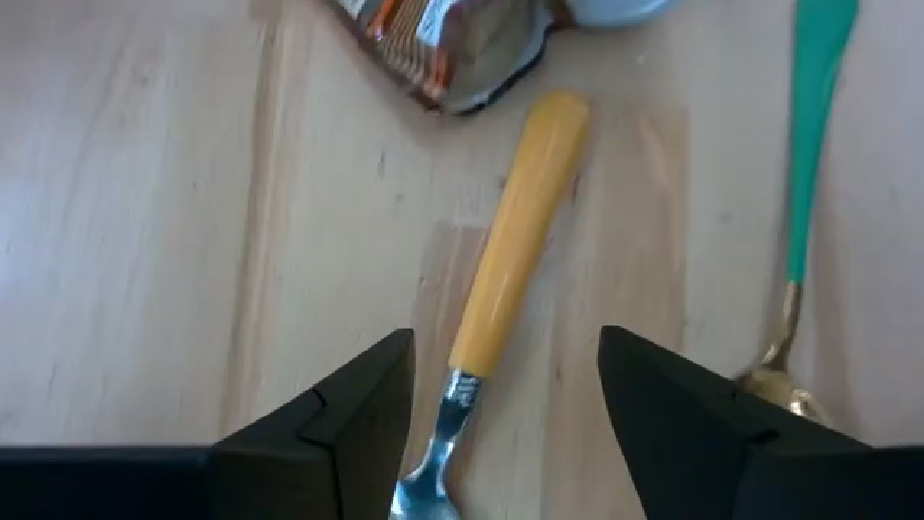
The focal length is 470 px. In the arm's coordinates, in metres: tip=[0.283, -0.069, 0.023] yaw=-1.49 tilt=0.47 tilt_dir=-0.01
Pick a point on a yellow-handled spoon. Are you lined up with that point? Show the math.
Yellow-handled spoon: pixel (504, 275)
Going straight down, the gripper lands at: (496, 340)
Error right in the picture: about 0.003 m
Error up in the picture: about 0.020 m
Picture right, in the arm's axes = (cos(yaw), sin(yaw)) = (cos(-1.49), sin(-1.49)) = (0.081, -0.997)
Picture up, in the arm's axes = (-sin(yaw), cos(yaw)) = (0.997, 0.081)
Move = error right * picture right + error up * picture up = 0.003 * (0.081, -0.997) + 0.020 * (0.997, 0.081) = (0.020, -0.001) m
Target = tip + move = (0.283, -0.069) + (0.020, -0.001) = (0.303, -0.070) m
Distance to move = sqrt(0.020^2 + (-0.001)^2) = 0.02002 m
Lined up (within 0.02 m)? 0.02002 >= 0.02, so no
